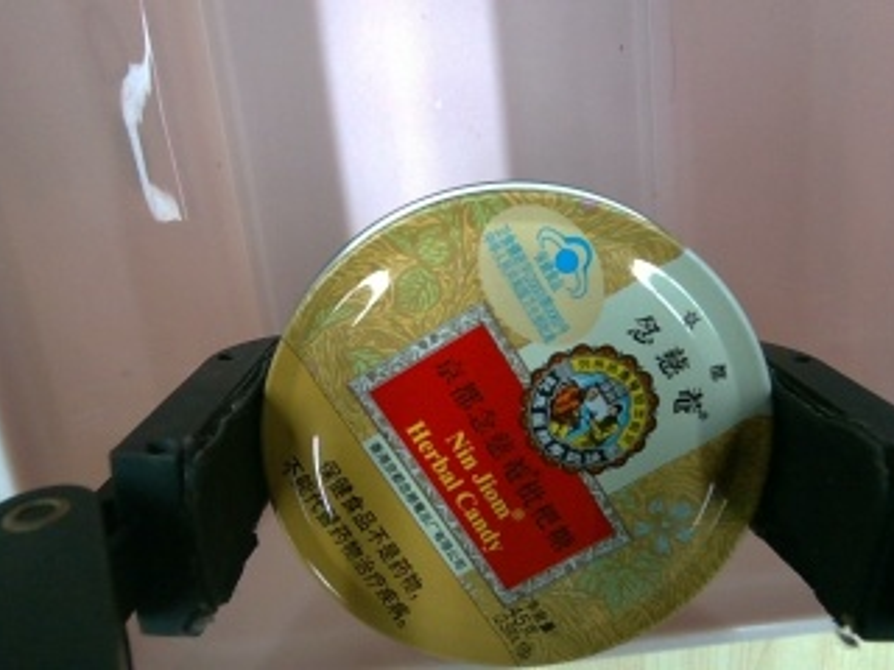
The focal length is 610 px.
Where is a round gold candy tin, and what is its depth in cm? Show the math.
Location: (521, 420)
Endpoints: (341, 600), (691, 251)
Size in the image = √((691 - 341)² + (600 - 251)²) = 494 px
Physical size ≈ 5.9 cm
Depth = focal length × physical size / size in the image = 610 × 5.9 / 494 = 7.3 cm
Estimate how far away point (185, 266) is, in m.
0.212
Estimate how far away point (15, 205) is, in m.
0.205
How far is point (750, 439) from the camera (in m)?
0.070
